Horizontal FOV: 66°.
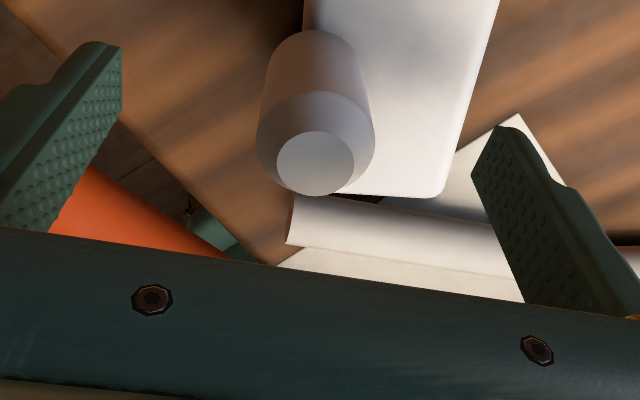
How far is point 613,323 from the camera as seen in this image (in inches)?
2.93

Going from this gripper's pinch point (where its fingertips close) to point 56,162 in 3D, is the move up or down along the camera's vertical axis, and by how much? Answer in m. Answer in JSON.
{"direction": "down", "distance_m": 0.018}

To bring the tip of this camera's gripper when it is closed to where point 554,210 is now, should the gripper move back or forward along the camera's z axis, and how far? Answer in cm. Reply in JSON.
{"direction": "back", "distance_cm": 2.9}

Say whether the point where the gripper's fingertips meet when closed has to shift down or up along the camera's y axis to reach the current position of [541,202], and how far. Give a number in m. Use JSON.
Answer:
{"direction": "down", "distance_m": 0.026}

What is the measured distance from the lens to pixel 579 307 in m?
0.104

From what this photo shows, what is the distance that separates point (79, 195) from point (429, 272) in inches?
7.77

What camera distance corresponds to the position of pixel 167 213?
1198mm

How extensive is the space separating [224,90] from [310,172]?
0.105m

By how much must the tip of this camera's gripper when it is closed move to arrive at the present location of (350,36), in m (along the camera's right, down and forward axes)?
(0.013, -0.034, 0.028)

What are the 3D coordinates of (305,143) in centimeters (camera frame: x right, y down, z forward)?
(-0.4, -1.6, 13.6)

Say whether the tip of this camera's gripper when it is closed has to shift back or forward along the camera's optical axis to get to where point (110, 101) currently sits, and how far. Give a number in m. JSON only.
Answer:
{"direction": "back", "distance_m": 0.019}

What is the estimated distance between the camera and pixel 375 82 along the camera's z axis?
0.190 m

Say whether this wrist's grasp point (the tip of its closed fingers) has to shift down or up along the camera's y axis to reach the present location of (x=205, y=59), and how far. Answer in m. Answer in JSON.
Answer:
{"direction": "up", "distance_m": 0.037}

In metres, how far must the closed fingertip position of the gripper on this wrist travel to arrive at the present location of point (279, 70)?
0.021

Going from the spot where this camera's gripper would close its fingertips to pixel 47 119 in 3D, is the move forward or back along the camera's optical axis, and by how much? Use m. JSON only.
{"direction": "back", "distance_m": 0.048}

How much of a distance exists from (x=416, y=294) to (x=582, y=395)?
2.4cm

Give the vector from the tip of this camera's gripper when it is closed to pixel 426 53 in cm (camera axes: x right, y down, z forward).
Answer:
(4.2, -2.9, 3.2)

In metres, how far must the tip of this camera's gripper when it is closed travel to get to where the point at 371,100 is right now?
0.051

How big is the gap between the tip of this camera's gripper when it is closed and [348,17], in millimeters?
47

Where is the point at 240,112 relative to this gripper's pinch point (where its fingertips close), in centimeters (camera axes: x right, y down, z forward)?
(-3.6, -1.6, 8.5)
